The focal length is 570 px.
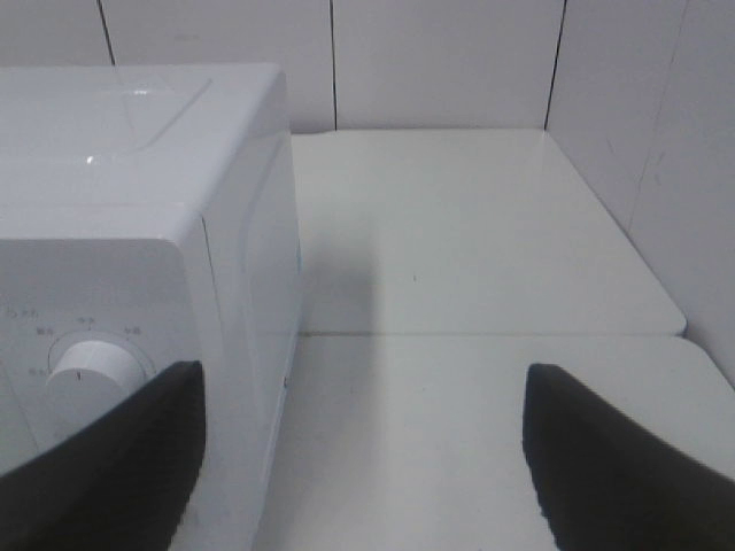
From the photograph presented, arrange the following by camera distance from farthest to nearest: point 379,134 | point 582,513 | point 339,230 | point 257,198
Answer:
1. point 379,134
2. point 339,230
3. point 257,198
4. point 582,513

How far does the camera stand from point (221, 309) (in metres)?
0.288

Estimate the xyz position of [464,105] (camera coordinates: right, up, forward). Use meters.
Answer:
(0.166, 0.259, 0.990)

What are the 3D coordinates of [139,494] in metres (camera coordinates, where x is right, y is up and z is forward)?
(-0.034, -0.036, 0.087)

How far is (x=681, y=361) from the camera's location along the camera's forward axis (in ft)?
1.762

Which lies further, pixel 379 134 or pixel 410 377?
pixel 379 134

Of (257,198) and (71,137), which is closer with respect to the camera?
(71,137)

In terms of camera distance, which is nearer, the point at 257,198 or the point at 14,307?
the point at 14,307

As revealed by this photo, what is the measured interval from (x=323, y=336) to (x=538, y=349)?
0.207m

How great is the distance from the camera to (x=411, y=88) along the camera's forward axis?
3.211 ft

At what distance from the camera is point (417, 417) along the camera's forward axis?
0.480m

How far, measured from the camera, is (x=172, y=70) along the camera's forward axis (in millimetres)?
451

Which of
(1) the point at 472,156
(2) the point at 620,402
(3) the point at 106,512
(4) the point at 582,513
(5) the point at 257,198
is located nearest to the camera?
(3) the point at 106,512

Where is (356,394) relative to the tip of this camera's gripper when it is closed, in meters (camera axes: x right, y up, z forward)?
(-0.010, -0.090, 0.382)

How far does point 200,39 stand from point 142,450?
963mm

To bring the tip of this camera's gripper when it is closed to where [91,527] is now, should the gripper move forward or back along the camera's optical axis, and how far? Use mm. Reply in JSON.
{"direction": "back", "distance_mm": 50}

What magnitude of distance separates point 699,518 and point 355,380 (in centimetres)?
46.1

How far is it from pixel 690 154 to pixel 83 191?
54.5 centimetres

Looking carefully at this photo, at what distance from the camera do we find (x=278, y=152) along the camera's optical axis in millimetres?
449

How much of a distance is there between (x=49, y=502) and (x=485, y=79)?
98.3 centimetres

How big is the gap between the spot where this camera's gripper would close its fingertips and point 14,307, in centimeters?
19.7

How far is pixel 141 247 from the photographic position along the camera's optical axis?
0.232 metres

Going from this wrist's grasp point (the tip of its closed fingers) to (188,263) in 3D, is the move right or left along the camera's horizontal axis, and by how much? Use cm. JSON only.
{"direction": "left", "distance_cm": 7.5}

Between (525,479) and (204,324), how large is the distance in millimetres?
287

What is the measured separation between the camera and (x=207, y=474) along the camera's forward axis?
302mm

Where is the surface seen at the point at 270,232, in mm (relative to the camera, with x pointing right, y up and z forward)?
(-70, 17, 411)

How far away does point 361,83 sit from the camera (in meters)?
0.981
